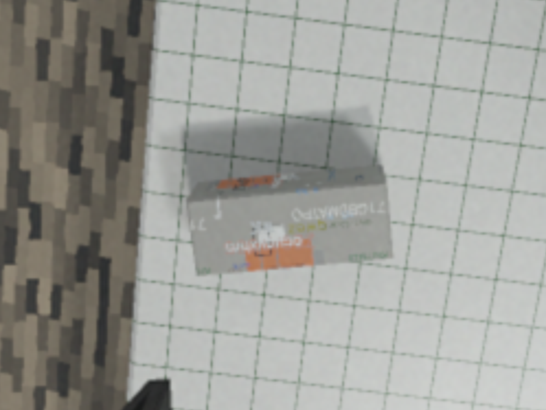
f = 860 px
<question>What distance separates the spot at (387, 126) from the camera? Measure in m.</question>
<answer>Roughly 0.273 metres from the viewpoint.</answer>
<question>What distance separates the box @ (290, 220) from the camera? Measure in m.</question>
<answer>Roughly 0.256 metres from the viewpoint.</answer>
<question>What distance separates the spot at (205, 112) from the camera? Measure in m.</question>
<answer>Roughly 0.277 metres from the viewpoint.</answer>
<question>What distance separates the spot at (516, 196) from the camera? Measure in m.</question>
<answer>Roughly 0.276 metres from the viewpoint.</answer>
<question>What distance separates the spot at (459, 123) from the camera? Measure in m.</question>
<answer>Roughly 0.272 metres from the viewpoint.</answer>
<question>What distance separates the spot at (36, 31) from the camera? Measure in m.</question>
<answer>Roughly 0.993 metres from the viewpoint.</answer>
